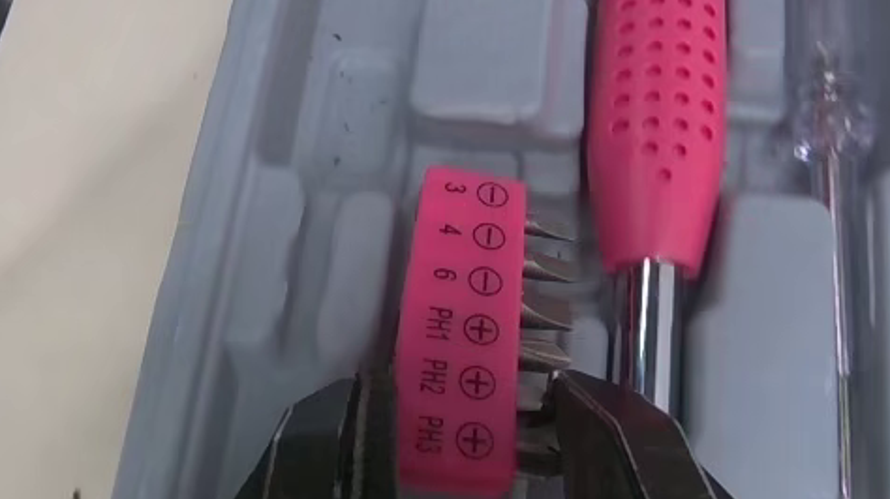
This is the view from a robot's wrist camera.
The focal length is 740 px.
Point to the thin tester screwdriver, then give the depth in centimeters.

column 821, row 143, 12.1 centimetres

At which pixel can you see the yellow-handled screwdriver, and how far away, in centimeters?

Yellow-handled screwdriver not visible

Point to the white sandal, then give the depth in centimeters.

Can't see any white sandal

